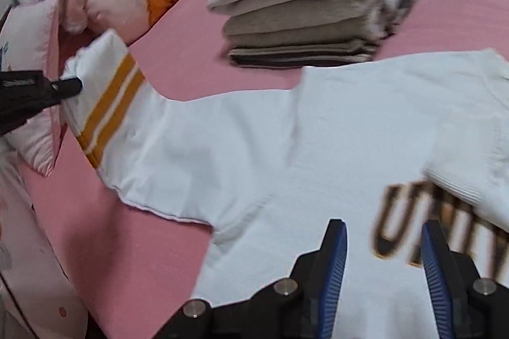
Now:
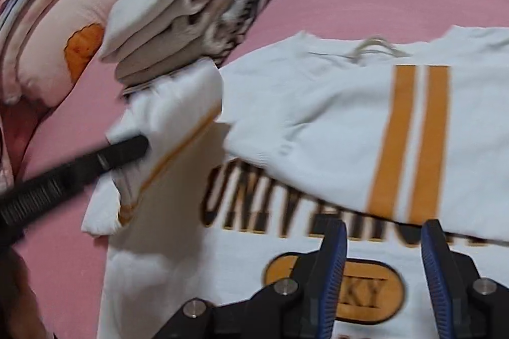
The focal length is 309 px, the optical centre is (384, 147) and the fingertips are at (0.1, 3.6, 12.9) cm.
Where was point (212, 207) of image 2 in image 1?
[391, 235]
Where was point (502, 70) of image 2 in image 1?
out of view
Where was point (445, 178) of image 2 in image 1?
out of view
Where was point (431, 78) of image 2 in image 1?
out of view
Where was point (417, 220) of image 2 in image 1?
out of view
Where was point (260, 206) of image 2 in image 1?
[461, 245]
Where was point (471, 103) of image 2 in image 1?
out of view
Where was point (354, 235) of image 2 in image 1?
out of view
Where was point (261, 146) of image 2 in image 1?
[469, 178]
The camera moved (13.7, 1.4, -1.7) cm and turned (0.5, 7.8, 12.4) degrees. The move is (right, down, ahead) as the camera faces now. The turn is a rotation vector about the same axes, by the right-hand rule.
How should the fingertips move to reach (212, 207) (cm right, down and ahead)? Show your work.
In image 1: (391, 235)
Lens distortion: too large to triangulate
Estimated depth ≈ 23.1 cm
Right of the camera ≈ -14.7 cm
Down from the camera ≈ 5.1 cm
Offset = (right, down, depth) - fingertips = (-14.7, 5.1, 23.1) - (0.1, 3.6, 12.9) = (-14.8, 1.5, 10.2) cm
Would closing now pinch that exact spot? no
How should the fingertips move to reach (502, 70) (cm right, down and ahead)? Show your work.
In image 1: out of view, so can't triangulate
Estimated depth ≈ 25.7 cm
Right of the camera ≈ 10.6 cm
Down from the camera ≈ -7.0 cm
Offset = (right, down, depth) - fingertips = (10.6, -7.0, 25.7) - (0.1, 3.6, 12.9) = (10.5, -10.6, 12.8) cm
Would closing now pinch that exact spot? no
